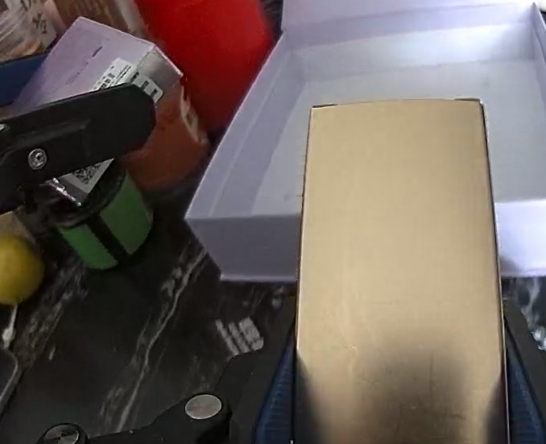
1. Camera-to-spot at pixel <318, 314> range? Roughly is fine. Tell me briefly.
About 11 centimeters.
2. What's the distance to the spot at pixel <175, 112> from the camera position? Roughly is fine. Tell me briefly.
37 centimeters from the camera.
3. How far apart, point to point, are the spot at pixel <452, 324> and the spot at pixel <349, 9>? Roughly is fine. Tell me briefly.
Roughly 36 centimeters in a straight line.
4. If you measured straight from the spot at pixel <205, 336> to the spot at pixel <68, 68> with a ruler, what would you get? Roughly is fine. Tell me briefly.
Around 19 centimeters, point to point.
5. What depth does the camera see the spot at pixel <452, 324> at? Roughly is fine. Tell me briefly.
Around 10 centimeters.
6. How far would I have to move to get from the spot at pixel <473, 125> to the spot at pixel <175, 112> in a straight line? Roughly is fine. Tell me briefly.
Looks like 30 centimeters.
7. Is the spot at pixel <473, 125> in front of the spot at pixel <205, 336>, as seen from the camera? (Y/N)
Y
